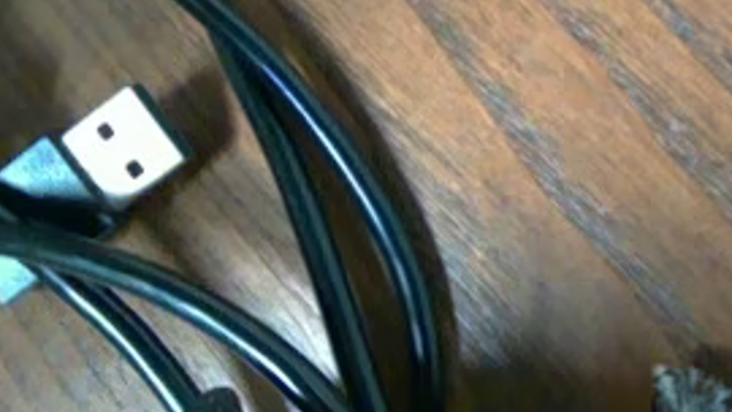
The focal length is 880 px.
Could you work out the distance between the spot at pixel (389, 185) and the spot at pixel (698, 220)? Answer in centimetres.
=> 3.8
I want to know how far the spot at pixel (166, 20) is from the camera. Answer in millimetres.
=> 128
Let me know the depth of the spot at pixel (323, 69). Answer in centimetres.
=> 11.9
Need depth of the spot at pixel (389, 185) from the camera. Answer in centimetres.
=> 11.4
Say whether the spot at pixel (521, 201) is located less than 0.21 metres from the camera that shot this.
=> yes
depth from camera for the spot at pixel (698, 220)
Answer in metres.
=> 0.102
